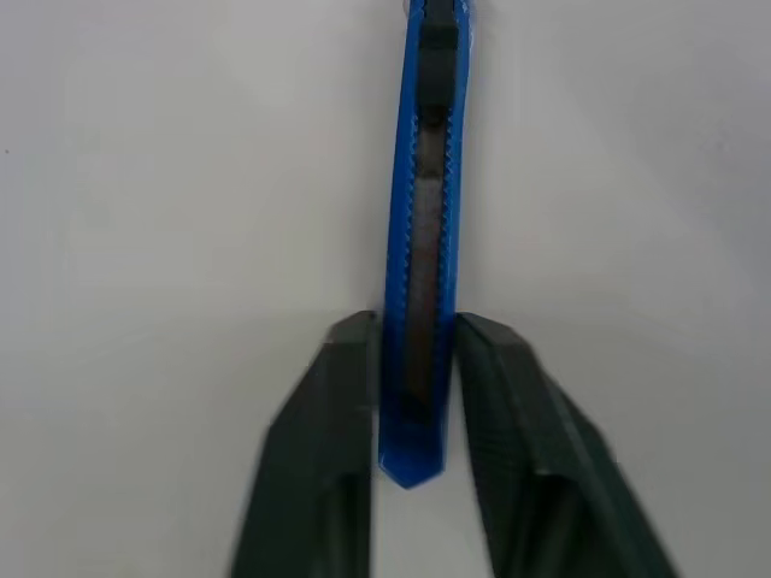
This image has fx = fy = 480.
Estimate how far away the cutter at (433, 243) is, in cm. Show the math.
Actual size ≈ 1.4 cm
Edge pixels: (389, 241), (458, 245)
Apparent size = √((458 − 389)² + (245 − 241)²) = 69 px
Distance from the camera = focal length × actual size / apparent size = 480 × 1.4 / 69 = 9.7 cm
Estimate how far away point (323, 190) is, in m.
0.107
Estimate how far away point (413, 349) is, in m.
0.095
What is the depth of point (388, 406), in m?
0.095
